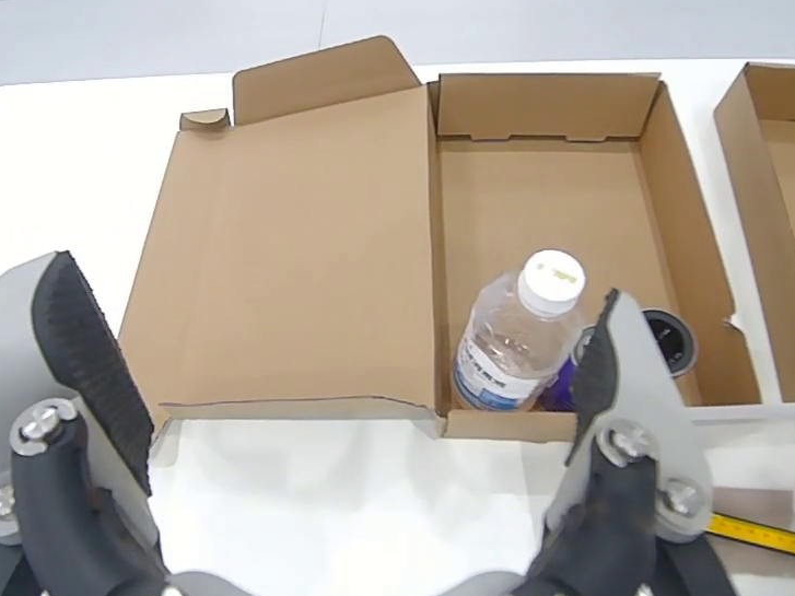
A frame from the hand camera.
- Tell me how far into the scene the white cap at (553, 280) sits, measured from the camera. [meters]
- Approximately 0.261 meters.
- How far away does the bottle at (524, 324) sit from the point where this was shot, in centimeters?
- Approximately 28.4 centimeters.
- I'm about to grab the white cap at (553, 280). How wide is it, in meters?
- Approximately 0.031 meters.
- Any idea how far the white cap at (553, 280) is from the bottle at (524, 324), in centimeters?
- Approximately 3.4 centimeters.
